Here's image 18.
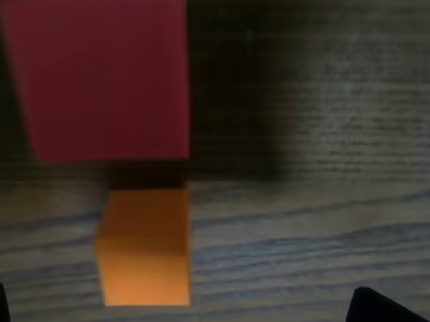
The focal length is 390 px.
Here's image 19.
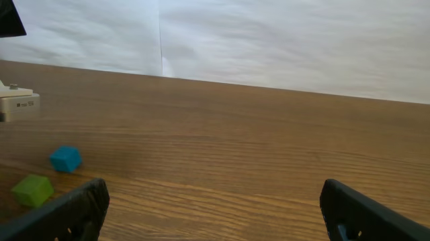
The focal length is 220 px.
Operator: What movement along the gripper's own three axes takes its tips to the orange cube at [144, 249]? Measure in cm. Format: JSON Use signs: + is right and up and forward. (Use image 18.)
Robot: {"right_cm": -0.9, "up_cm": 0.9, "forward_cm": 1.2}
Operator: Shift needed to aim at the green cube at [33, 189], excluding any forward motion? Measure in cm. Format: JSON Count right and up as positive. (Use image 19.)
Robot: {"right_cm": -21.7, "up_cm": -11.9}
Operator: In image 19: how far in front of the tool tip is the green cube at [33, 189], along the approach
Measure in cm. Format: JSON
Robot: {"result_cm": 11.3}
